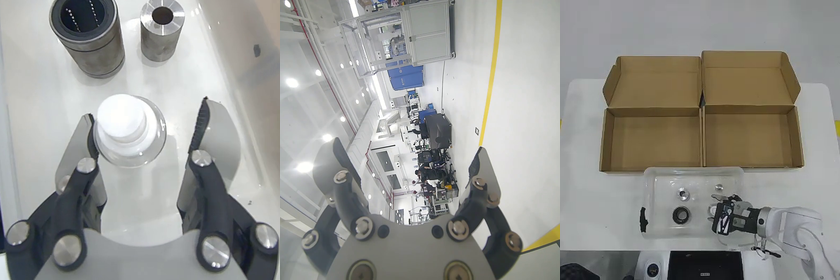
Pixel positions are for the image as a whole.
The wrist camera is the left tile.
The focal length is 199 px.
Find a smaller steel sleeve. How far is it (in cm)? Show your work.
Location: (161, 28)
Endpoints: (140, 29), (181, 29)
Span in the image = 181 − 140 = 41 px
Real span ≈ 3.6 cm
Depth = focal length × real span ÷ span in the image = 199 × 3.6 ÷ 41 = 17.5 cm
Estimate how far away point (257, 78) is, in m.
0.168
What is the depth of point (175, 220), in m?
0.185
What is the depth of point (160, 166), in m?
0.194
